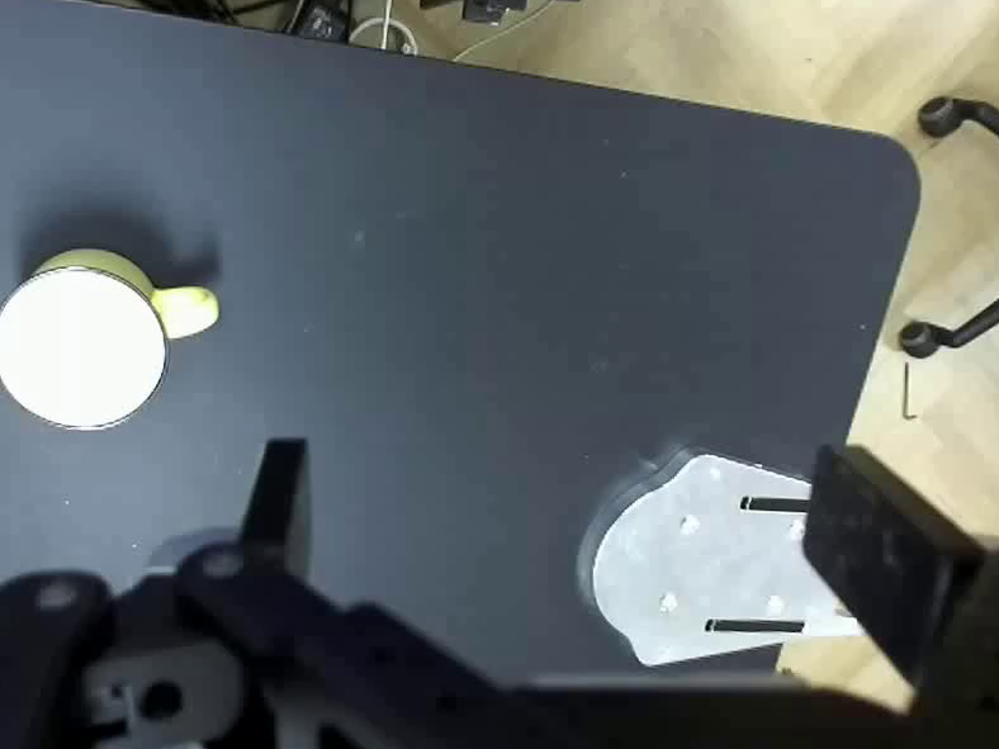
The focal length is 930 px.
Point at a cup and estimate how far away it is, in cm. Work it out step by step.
Position in the image: (84, 328)
Endpoints: (31, 276), (158, 384)
Span in pixels = √((158 - 31)² + (384 - 276)²) = 167 px
True span ≈ 9.0 cm
Depth = focal length · true span / span in pixels = 930 · 9.0 / 167 = 50.1 cm
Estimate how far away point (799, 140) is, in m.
0.676
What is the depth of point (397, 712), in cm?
8.3
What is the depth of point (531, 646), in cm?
77.5
